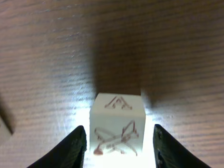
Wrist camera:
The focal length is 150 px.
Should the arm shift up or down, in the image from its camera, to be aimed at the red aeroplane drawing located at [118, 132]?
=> Up.
